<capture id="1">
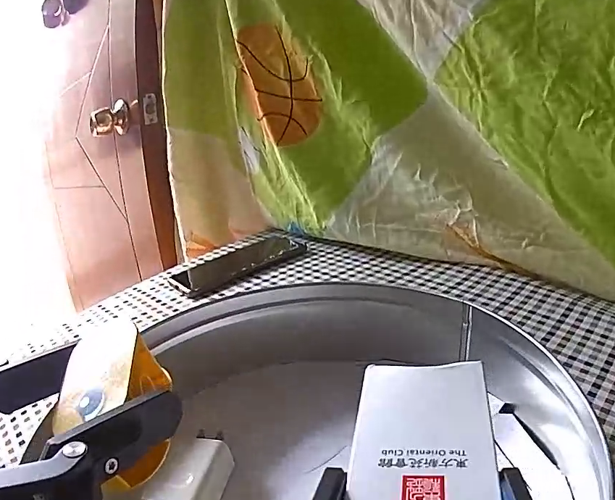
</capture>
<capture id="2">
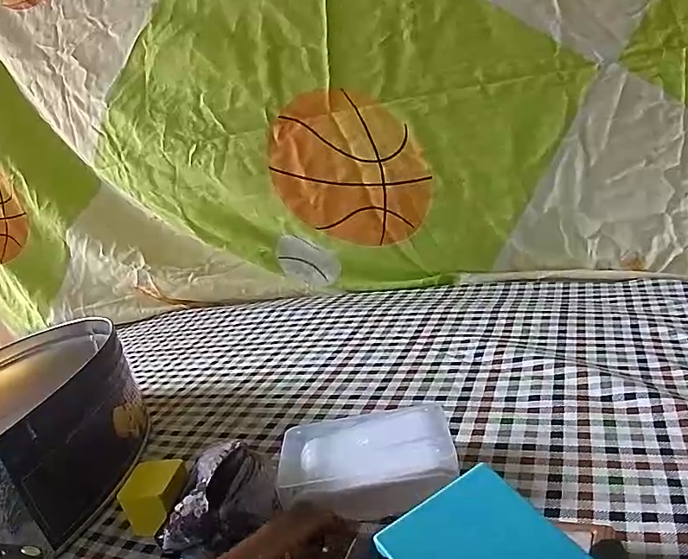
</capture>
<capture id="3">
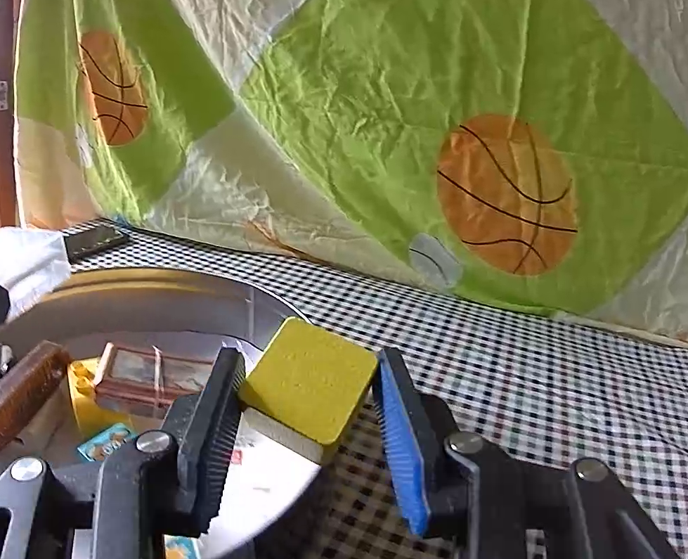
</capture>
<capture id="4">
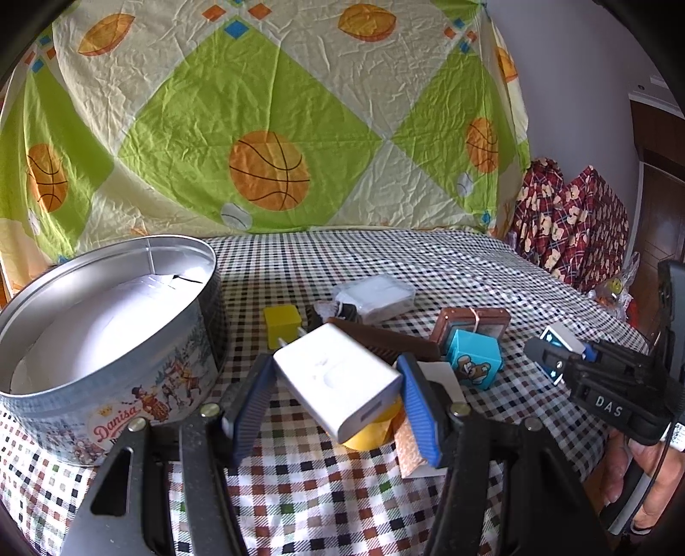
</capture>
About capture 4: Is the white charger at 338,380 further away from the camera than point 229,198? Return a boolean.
False
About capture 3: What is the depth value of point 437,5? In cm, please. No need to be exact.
The estimated depth of point 437,5 from the camera is 35 centimeters.
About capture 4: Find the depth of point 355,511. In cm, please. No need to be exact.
In camera coordinates, point 355,511 has a depth of 10 centimeters.
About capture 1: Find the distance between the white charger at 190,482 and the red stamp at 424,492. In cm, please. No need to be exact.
As the crow flies, the white charger at 190,482 to the red stamp at 424,492 is 14 centimeters.
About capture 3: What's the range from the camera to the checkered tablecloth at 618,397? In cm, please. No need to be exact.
The photo places the checkered tablecloth at 618,397 at a depth of 33 centimeters.
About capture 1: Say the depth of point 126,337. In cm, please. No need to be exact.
From where the picture was taken, point 126,337 is about 16 centimeters away.
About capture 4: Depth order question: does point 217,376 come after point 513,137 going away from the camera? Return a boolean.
False
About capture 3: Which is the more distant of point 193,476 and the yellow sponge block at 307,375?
Comparing the yellow sponge block at 307,375 and point 193,476, the more distant object is the yellow sponge block at 307,375.
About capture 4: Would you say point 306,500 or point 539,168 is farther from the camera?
As for point 306,500 and point 539,168, the farther away is point 539,168.
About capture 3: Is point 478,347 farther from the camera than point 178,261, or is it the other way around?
From the camera's viewpoint, the farther of point 478,347 and point 178,261 is point 178,261.
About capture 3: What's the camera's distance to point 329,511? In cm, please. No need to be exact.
Along the camera's viewing axis, point 329,511 is 22 centimeters out.
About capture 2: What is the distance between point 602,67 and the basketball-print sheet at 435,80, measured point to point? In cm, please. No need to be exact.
The estimated distance from the basketball-print sheet at 435,80 to point 602,67 is 14 centimeters.
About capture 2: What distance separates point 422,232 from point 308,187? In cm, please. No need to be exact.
The distance separating point 422,232 and point 308,187 is roughly 12 centimeters.
